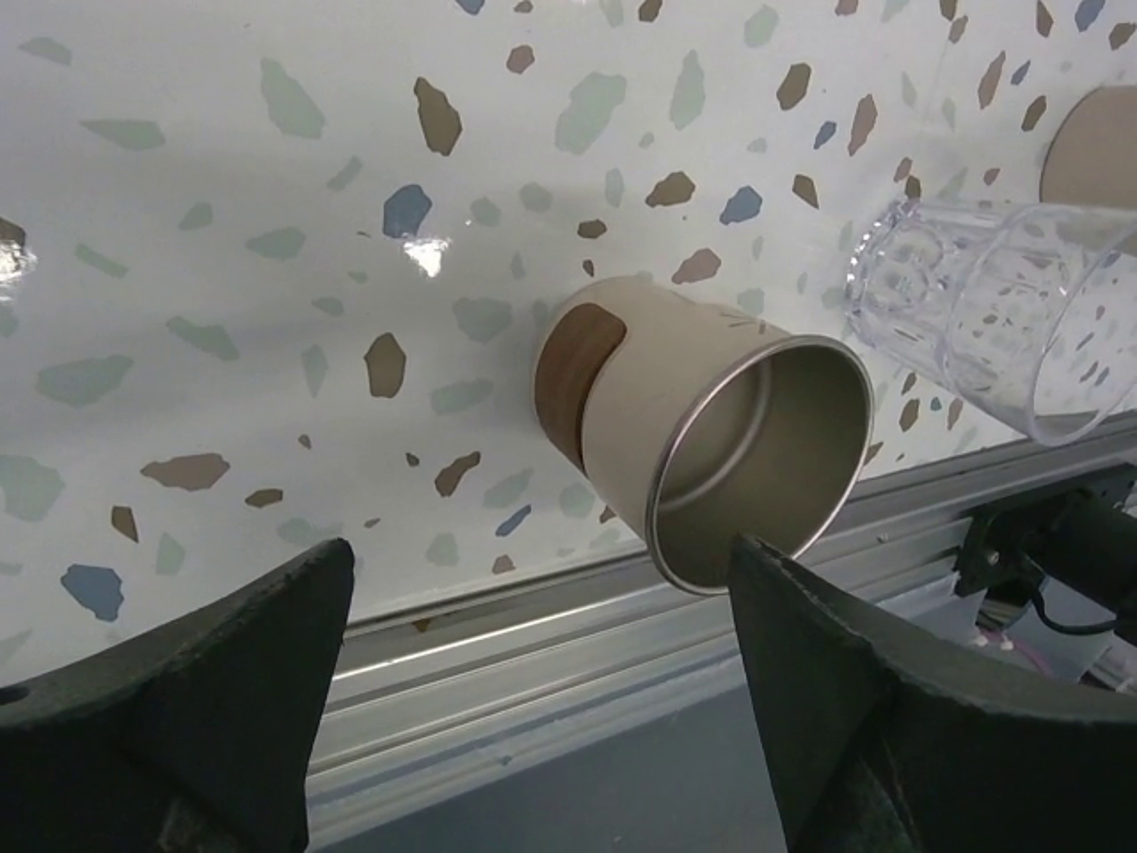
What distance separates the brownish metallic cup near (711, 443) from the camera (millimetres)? Depth: 243 millimetres.
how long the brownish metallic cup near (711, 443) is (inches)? 4.0 inches, roughly.
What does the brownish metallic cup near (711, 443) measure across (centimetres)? 7.0 centimetres wide.
